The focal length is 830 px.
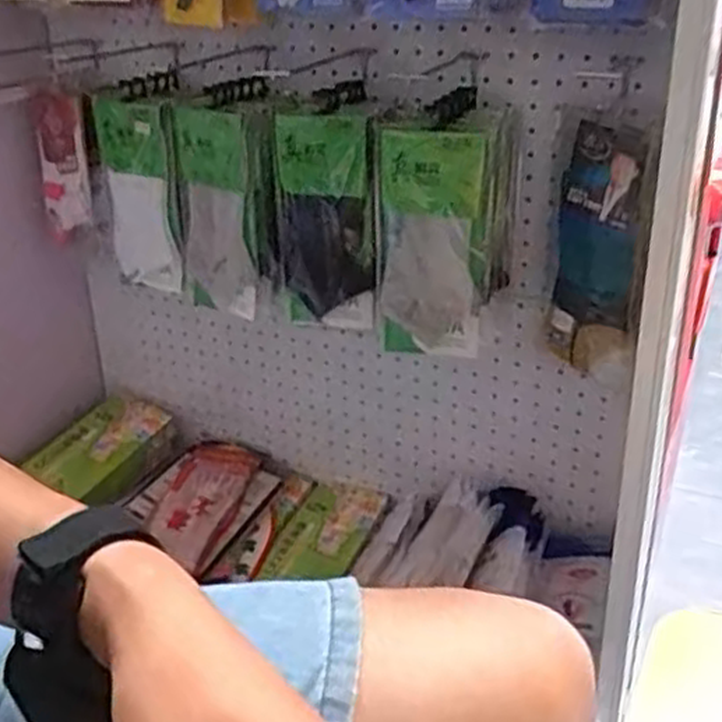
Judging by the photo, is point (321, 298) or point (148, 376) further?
point (148, 376)

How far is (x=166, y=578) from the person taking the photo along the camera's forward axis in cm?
33.0

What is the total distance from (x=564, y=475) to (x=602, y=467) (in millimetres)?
50

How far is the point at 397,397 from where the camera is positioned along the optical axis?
108.1 cm

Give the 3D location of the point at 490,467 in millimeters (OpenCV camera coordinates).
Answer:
(165, 133, 1072)

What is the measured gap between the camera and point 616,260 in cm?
78.0

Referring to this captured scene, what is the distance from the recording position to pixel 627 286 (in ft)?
2.569

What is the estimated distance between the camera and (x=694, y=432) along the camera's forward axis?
68.66 inches

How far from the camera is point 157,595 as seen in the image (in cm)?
32.0

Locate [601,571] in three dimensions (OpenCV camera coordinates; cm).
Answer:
(27.4, 23.9, 98.1)

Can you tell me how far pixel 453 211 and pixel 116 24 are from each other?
0.533 m

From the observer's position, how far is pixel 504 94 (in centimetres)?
83.1

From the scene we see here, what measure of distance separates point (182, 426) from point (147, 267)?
0.302 meters

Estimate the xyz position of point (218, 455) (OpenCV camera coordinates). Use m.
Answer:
(-0.206, 0.135, 1.205)

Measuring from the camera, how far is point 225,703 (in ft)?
0.955

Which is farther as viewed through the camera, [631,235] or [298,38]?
[298,38]

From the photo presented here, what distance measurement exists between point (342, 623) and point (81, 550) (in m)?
0.200

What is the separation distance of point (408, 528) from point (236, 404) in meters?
0.327

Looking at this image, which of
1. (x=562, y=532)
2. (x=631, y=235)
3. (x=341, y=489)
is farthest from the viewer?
(x=341, y=489)

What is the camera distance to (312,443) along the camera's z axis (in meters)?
1.180

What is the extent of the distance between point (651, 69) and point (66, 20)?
2.423ft

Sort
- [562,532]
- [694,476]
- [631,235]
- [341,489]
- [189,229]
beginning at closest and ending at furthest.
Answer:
[631,235]
[189,229]
[562,532]
[341,489]
[694,476]

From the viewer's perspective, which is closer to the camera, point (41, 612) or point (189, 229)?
point (41, 612)
